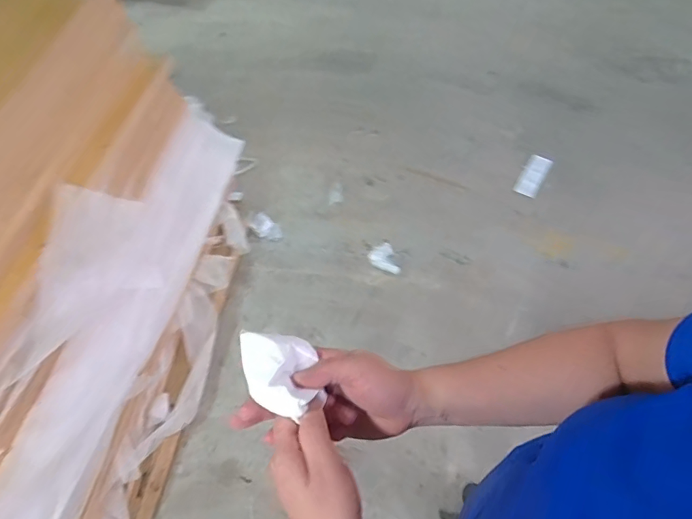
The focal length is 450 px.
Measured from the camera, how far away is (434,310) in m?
1.44

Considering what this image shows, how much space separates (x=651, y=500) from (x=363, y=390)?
204 mm

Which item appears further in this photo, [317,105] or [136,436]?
[317,105]

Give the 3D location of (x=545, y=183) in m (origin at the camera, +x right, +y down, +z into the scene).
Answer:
(0.754, -0.286, 1.633)

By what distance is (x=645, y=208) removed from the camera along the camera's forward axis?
1.51 m

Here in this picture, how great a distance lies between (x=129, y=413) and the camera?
1236 millimetres

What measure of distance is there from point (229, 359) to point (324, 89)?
1.31m

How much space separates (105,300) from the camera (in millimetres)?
1078

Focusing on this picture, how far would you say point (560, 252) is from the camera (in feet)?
4.91

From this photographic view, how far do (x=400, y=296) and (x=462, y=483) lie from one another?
2.007 feet

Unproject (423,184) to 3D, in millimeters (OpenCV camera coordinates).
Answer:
(308, -291, 1736)

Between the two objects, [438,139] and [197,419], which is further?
[438,139]

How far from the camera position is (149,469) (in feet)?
4.15

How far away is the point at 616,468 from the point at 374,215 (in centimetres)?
148.8

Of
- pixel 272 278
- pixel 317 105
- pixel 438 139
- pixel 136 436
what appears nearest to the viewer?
pixel 136 436

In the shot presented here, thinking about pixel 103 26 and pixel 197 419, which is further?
pixel 197 419

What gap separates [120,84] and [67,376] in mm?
679

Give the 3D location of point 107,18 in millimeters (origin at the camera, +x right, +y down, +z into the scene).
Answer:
(-546, -559, 1094)

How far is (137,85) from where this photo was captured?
1.17 m

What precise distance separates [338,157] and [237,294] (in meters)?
0.68

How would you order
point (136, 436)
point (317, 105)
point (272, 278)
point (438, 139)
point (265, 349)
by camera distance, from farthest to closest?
point (317, 105)
point (438, 139)
point (272, 278)
point (136, 436)
point (265, 349)

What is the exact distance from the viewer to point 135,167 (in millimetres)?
1151

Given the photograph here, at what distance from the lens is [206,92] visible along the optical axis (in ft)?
6.76
